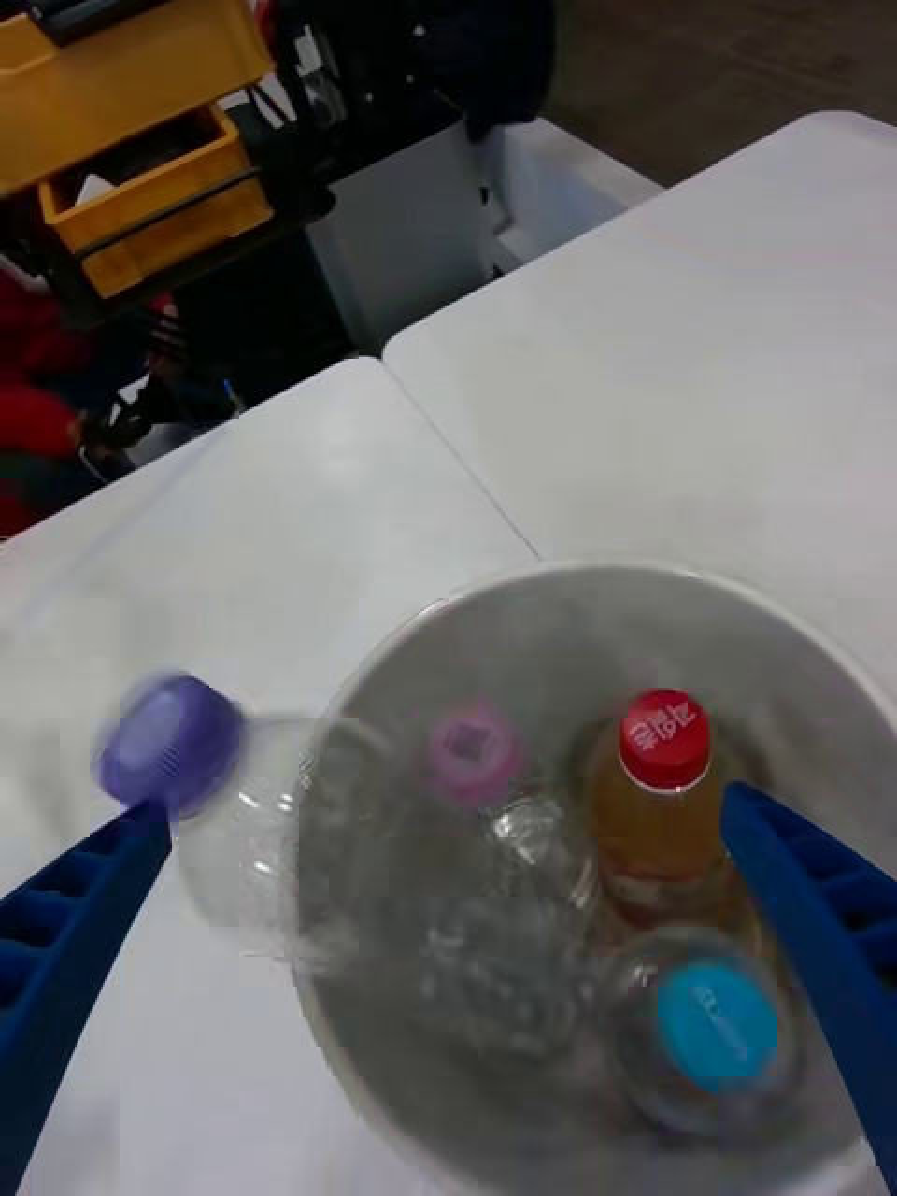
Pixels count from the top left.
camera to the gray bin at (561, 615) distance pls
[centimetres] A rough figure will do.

The camera is 31 centimetres from the gray bin at (561, 615).

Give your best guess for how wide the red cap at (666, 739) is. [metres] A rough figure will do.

Something like 0.03 metres.

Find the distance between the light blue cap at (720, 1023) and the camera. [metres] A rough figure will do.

About 0.20 metres from the camera.

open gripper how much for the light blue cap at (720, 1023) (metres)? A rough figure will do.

Around 0.03 metres, I'd say.

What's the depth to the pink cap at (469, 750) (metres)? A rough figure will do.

I'd say 0.27 metres.

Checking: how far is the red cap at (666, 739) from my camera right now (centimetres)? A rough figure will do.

I'd estimate 25 centimetres.

